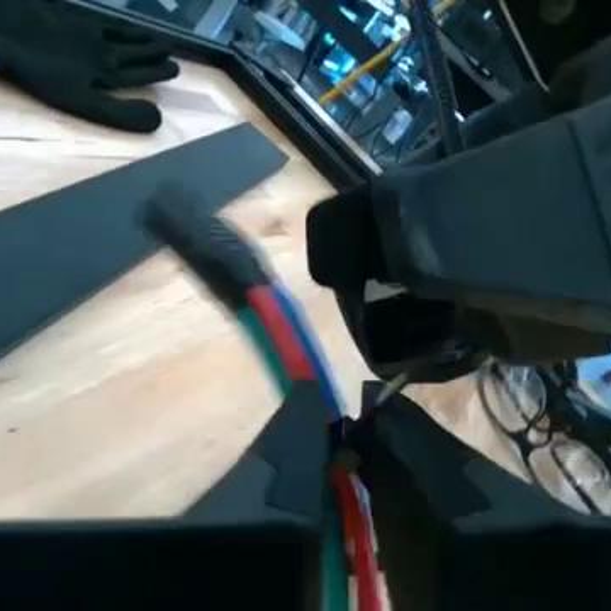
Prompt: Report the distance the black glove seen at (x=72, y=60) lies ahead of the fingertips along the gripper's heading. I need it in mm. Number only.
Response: 281

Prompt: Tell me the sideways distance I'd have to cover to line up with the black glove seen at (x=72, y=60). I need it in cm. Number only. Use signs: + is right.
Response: -15.3

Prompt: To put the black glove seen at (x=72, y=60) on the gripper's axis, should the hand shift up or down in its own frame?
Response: up

